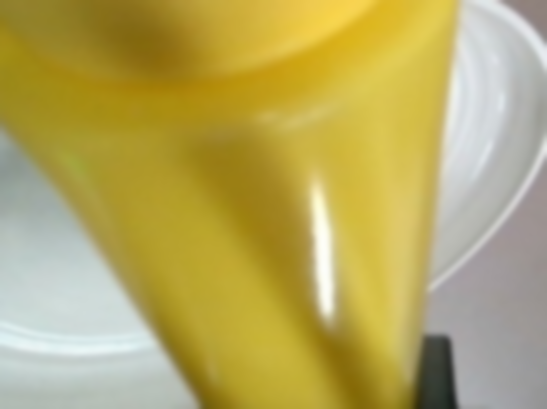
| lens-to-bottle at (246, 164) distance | 7.9 cm. |
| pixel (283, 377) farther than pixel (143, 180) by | 2.5 cm. |
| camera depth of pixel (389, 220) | 9.5 cm. |
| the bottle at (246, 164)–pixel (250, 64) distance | 1.1 cm. |
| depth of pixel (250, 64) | 7.5 cm. |
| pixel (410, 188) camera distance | 9.5 cm. |
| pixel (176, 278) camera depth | 9.2 cm. |
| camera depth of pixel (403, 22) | 8.1 cm. |
